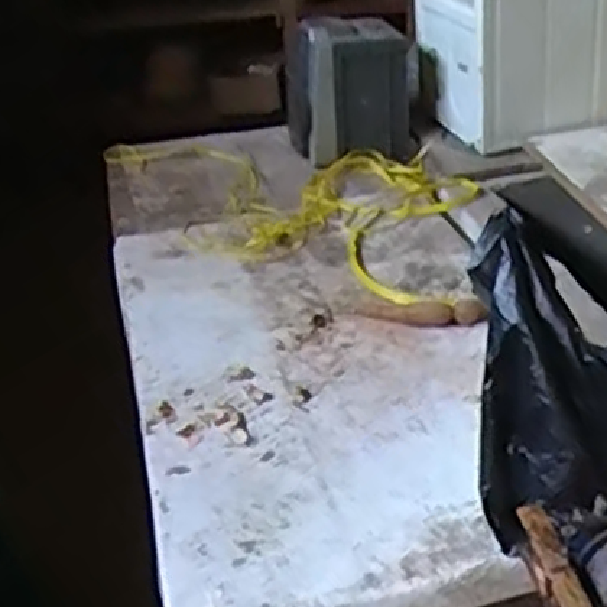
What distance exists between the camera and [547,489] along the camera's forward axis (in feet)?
2.855

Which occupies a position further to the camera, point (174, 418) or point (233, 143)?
point (233, 143)

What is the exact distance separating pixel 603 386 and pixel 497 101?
905mm

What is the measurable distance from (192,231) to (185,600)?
2.615 ft

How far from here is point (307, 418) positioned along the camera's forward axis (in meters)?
1.131

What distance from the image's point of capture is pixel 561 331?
0.892 m

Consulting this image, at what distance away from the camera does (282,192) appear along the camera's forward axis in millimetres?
1812

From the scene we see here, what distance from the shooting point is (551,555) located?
585 millimetres

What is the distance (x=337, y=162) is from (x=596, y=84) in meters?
0.501

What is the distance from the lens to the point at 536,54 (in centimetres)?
163.9

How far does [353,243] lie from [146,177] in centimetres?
50.7

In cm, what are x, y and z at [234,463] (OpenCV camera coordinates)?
(-7.7, 18.0, 107.5)

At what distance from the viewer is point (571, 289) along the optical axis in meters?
1.341

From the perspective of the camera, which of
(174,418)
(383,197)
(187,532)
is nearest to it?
(187,532)

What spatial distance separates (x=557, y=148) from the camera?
5.384ft

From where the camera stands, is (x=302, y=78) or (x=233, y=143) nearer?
(x=302, y=78)

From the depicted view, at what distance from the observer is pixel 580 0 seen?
160.1 cm

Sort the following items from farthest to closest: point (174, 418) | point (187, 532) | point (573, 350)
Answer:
point (174, 418), point (187, 532), point (573, 350)

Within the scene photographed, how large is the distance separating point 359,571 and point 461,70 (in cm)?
109.4

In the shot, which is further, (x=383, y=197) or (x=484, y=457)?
(x=383, y=197)

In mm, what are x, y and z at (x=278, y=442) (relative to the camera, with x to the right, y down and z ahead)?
(-29, 160, 1093)

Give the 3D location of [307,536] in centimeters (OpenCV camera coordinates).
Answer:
(0.4, 23.6, 96.3)

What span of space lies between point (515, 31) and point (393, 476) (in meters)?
0.924
